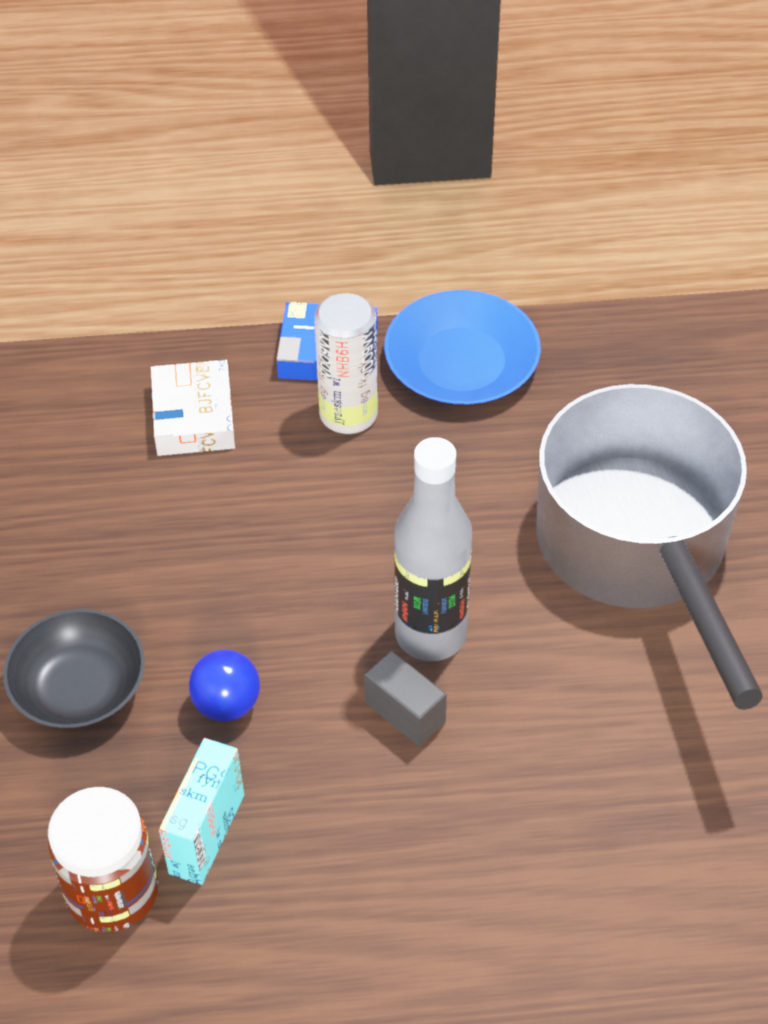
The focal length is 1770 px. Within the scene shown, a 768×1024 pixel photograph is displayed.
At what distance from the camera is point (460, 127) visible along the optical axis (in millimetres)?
2808

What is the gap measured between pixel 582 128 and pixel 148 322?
2.712ft

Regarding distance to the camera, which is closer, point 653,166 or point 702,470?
point 702,470

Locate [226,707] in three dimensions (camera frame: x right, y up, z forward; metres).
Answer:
(-0.124, -0.153, 1.386)

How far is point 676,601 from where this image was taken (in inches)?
58.69

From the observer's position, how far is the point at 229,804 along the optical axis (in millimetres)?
1346

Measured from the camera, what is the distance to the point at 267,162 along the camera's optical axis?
115.35 inches

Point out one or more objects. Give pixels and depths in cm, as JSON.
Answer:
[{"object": "plate", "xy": [462, 346], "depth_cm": 166.9}, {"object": "bottle", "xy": [432, 559], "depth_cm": 134.7}]

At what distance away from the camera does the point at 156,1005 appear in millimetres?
1276

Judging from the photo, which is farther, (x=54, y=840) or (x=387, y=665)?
(x=387, y=665)

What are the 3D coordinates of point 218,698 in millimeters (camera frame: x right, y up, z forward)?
(-130, -146, 1383)

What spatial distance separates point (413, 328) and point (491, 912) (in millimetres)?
592

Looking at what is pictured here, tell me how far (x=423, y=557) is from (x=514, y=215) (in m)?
1.59

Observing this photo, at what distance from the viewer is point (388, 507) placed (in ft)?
5.11

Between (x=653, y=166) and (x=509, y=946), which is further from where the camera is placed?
(x=653, y=166)

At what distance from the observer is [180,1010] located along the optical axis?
127.4cm

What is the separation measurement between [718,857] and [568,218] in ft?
5.47

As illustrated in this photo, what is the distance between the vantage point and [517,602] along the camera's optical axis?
1.49 meters
